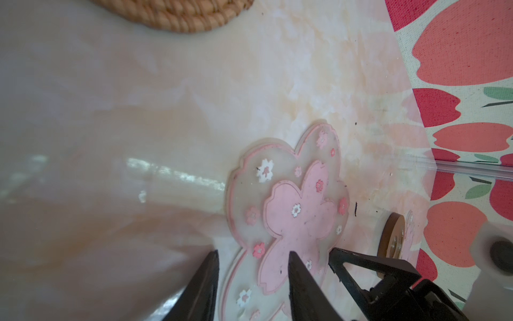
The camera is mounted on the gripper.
1. Along the tool's pointing axis, how far past the tip is the brown coaster at (392, 236)? Roughly is fine.
About 0.14 m.
2. Exercise: find the lateral displacement from the fingertips to the brown coaster at (392, 236). Roughly is fine.
It comes to 0.23 m to the right.
